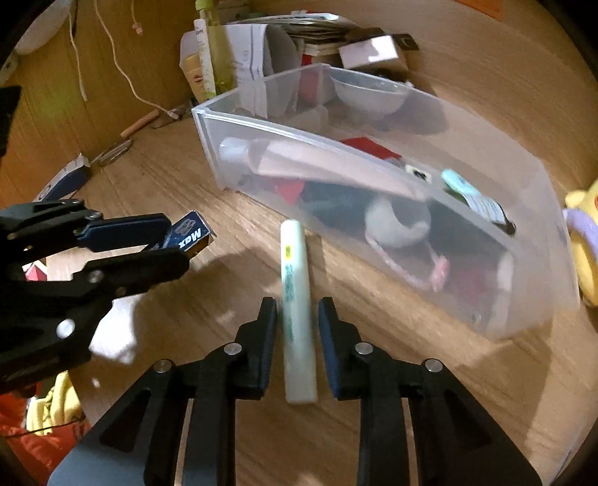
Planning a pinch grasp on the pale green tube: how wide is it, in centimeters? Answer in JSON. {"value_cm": 1.5}
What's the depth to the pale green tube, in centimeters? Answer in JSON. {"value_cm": 11.7}
